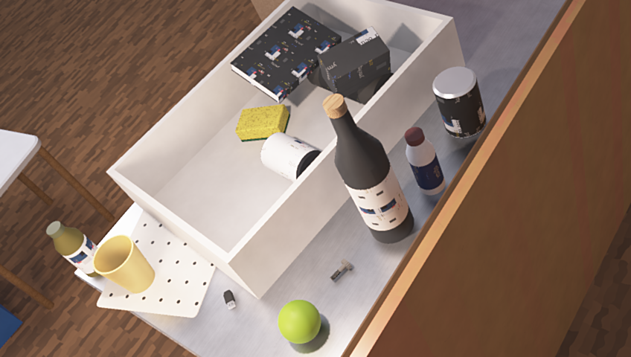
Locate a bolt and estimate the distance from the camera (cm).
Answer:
[341,268], 106.2 cm

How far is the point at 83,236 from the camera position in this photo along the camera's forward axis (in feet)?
4.040

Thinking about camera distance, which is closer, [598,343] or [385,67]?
[385,67]

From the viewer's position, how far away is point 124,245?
119.6 centimetres

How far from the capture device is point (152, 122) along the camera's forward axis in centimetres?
278.1

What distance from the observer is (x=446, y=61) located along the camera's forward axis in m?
1.218

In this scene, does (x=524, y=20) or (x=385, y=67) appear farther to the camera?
(x=524, y=20)

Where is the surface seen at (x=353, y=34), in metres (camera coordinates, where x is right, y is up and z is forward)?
(0.084, 0.321, 1.449)

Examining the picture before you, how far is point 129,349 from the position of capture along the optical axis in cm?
206.7

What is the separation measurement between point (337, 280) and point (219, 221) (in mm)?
295

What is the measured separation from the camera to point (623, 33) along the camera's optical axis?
4.253 ft

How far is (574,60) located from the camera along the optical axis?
3.696 feet

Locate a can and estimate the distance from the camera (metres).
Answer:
(287,155), 1.180 metres

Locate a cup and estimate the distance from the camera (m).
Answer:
(131, 271), 1.150 m

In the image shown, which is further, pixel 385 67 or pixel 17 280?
pixel 17 280

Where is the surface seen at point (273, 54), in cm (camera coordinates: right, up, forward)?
(-8.4, 24.6, 129.3)

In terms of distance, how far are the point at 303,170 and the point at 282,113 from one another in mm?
199

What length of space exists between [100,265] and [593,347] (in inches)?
45.51

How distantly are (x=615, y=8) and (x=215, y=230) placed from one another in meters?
0.860

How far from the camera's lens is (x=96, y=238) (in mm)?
2450
